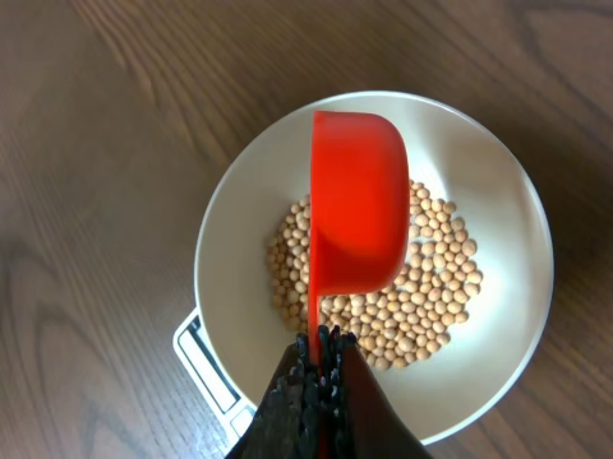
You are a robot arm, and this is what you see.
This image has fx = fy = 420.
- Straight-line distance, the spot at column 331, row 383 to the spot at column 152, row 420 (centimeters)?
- Roughly 30.3 cm.
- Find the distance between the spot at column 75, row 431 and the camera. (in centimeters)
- 34.9 cm or so.
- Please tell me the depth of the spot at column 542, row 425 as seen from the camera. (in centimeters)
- Roughly 23.7 cm.
